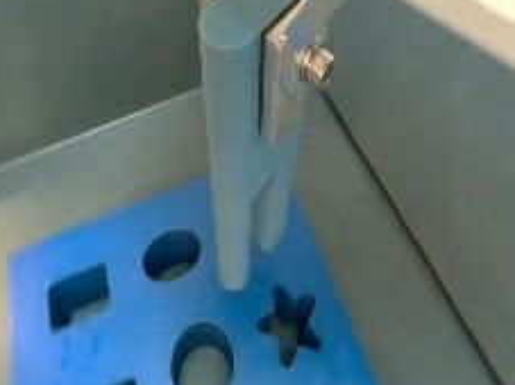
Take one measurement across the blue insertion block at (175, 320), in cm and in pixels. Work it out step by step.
True span: about 24.0 cm
Opposite edges: (12, 320), (348, 320)
Apparent span = 348 - 12 = 336 px
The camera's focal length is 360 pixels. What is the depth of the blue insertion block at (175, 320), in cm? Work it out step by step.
Distance = focal length * true span / apparent span = 360 * 24.0 / 336 = 25.7 cm
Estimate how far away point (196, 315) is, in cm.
25.4
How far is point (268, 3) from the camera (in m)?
0.118
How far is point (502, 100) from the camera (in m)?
0.297
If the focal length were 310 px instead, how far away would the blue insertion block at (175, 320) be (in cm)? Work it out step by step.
Distance = focal length * true span / apparent span = 310 * 24.0 / 336 = 22.1 cm
